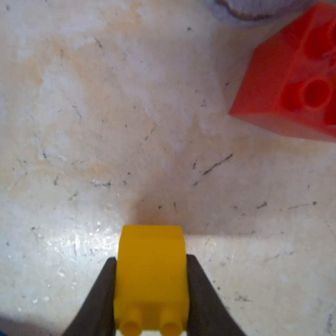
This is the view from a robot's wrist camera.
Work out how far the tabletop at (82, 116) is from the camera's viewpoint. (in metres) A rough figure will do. 0.10
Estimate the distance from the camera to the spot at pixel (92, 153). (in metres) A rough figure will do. 0.10
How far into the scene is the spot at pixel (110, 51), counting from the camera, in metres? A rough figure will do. 0.09
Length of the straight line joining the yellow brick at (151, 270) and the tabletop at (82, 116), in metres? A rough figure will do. 0.08
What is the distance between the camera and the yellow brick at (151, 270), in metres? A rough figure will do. 0.08
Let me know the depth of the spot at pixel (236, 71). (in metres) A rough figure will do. 0.10
